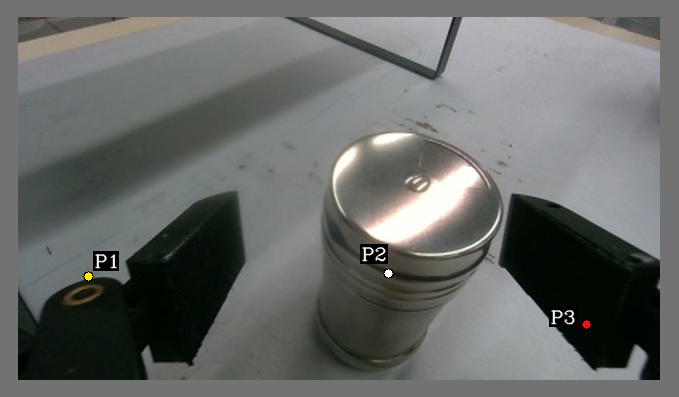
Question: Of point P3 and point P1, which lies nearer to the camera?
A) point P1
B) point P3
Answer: B

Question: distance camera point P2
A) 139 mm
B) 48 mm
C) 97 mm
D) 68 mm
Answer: D

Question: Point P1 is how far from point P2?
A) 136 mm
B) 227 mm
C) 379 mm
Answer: A

